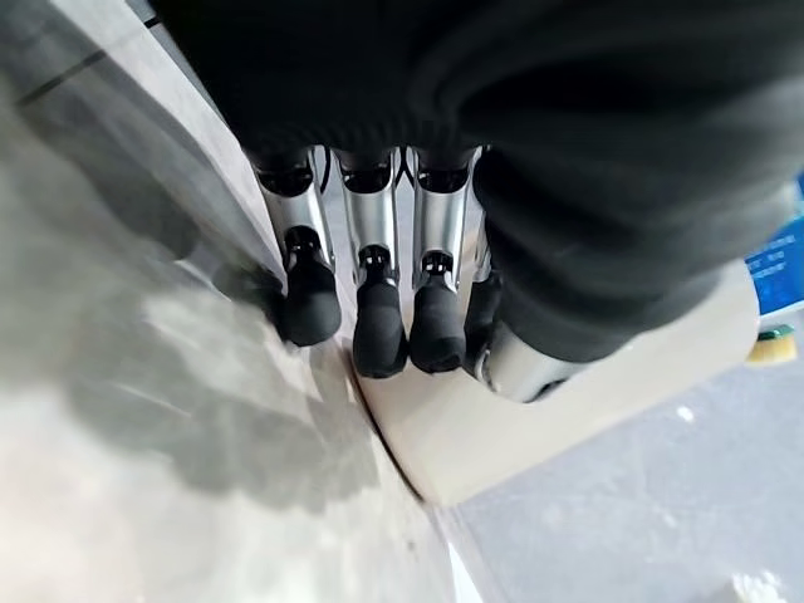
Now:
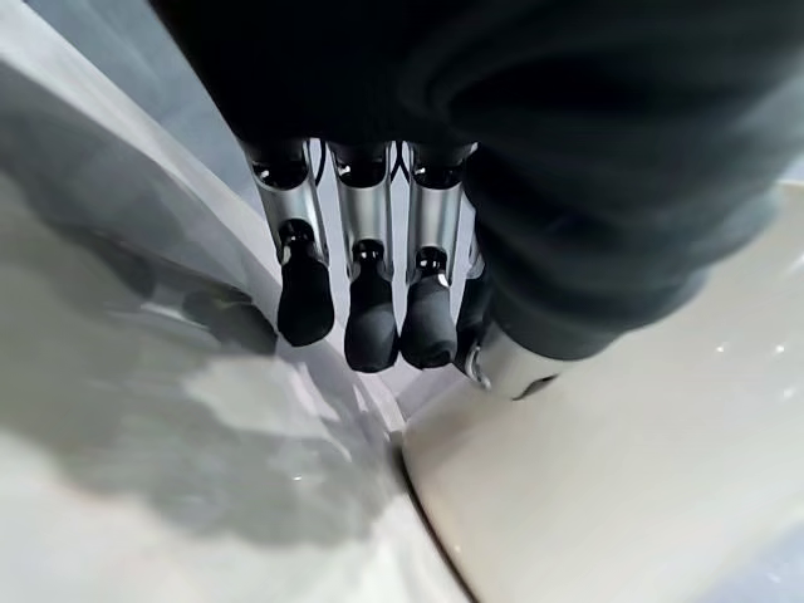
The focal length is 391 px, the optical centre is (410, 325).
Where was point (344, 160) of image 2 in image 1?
on the gripper
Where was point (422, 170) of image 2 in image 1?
on the gripper
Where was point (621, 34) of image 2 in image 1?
on the gripper
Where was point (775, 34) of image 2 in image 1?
on the gripper
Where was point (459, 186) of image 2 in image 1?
on the gripper
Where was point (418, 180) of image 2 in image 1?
on the gripper
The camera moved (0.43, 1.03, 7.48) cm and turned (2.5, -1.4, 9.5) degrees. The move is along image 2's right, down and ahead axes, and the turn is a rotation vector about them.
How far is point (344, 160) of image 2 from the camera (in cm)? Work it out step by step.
Same point in image 1: it moves with the camera, so can't triangulate
Depth ≈ 11.7 cm
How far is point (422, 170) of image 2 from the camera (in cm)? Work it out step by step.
Same point in image 1: it moves with the camera, so can't triangulate
Depth ≈ 11.4 cm
